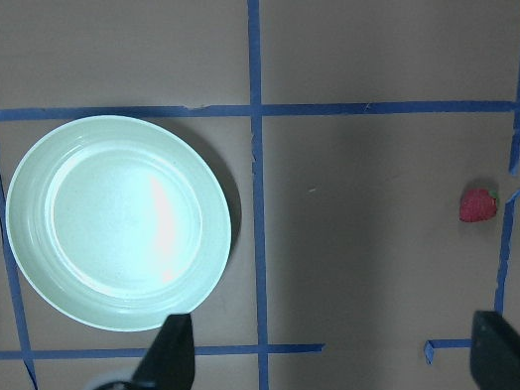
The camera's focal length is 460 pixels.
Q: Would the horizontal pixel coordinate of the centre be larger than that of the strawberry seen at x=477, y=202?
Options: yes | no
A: no
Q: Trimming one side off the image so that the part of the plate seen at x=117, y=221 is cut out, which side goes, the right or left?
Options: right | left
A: left
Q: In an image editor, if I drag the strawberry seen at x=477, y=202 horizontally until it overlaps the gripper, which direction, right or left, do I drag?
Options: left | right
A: left
